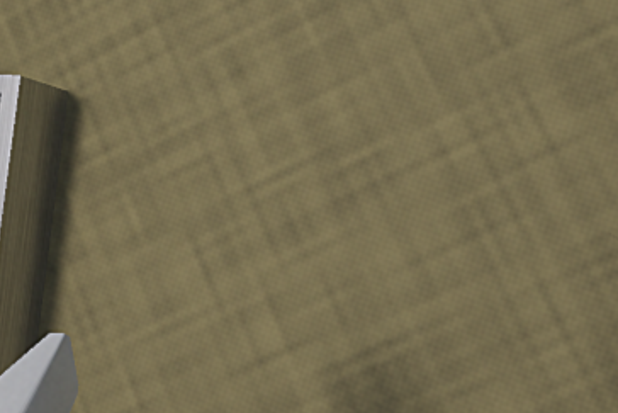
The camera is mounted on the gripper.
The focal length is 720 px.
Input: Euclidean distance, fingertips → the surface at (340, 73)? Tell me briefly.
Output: The gap between the jaw tips and the surface at (340, 73) is about 109 mm.
